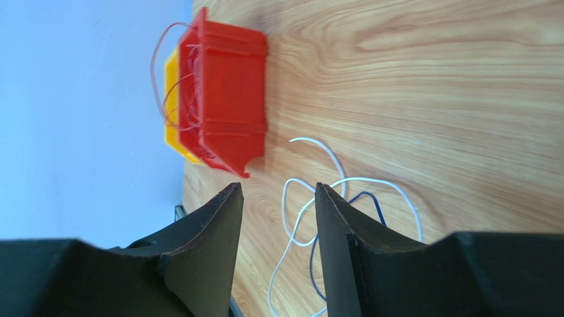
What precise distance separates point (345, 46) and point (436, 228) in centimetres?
14.7

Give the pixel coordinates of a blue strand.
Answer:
(378,209)

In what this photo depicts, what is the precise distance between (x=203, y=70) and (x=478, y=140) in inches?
9.80

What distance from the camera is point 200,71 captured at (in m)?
0.30

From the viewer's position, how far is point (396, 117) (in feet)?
0.60

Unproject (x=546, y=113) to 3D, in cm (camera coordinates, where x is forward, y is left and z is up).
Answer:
(11.9, -11.4, 1.9)

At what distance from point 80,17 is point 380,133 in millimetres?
701

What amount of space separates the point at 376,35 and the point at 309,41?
8.2 cm

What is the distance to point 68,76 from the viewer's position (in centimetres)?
62.0

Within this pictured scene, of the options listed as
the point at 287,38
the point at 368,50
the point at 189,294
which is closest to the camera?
the point at 189,294

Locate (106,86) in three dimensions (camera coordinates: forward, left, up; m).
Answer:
(0.656, 0.401, 0.165)

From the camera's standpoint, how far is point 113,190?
2.369ft

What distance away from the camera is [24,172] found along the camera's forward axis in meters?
0.63

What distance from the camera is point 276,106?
1.039 ft

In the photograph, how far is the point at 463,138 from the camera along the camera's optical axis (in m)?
0.15

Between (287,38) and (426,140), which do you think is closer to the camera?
(426,140)

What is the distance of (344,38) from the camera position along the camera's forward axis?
224mm

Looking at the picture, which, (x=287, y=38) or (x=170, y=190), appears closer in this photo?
(x=287, y=38)
